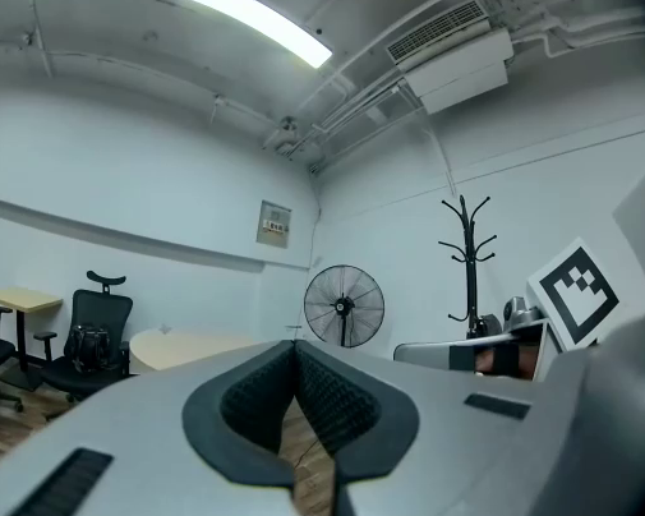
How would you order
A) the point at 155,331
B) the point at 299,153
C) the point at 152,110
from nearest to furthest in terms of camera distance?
the point at 155,331
the point at 152,110
the point at 299,153

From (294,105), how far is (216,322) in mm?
2956

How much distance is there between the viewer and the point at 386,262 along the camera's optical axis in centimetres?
216.1

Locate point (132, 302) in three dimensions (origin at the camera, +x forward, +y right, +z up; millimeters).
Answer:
(1266, -1704, -436)

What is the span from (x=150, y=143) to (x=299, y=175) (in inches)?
86.18

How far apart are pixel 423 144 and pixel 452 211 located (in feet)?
3.071

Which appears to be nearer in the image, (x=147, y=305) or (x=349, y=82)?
(x=147, y=305)

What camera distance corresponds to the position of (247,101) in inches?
77.16

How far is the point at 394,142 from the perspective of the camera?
2319 mm

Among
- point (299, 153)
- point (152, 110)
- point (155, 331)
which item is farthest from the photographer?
point (299, 153)

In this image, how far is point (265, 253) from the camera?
2.447 meters

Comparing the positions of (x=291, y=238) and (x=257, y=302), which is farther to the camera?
(x=291, y=238)

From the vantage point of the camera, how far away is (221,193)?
2.093 meters

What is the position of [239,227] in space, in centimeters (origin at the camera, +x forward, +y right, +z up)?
(223.3, -101.9, 36.8)

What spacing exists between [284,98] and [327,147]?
3.350 ft

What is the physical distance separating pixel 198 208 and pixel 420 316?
102.34 inches

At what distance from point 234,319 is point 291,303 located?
83.0cm

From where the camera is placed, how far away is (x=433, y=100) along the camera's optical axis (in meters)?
1.561

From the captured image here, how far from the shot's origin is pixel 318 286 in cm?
195.1

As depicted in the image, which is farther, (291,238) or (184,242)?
(291,238)

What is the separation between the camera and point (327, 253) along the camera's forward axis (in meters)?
2.819

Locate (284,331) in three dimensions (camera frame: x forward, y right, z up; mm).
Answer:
(2560, -510, -1019)

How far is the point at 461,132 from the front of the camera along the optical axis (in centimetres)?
168.6
